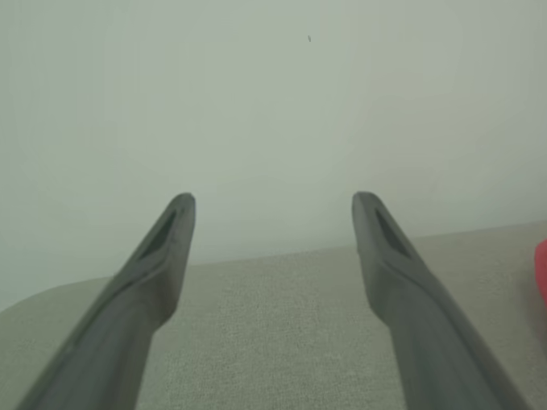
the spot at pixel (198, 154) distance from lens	577 millimetres
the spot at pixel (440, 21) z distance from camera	534 millimetres
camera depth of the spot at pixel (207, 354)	328 millimetres
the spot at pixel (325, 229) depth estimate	637 millimetres
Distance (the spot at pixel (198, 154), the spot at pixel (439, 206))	395 millimetres
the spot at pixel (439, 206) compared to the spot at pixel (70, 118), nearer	The spot at pixel (70, 118)
